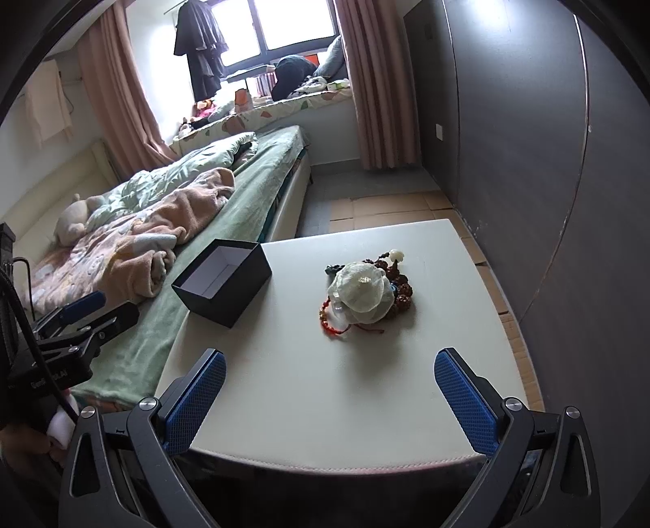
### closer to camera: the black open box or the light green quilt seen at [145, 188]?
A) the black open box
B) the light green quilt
A

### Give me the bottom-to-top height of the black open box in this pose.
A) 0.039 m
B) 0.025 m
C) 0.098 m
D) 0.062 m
D

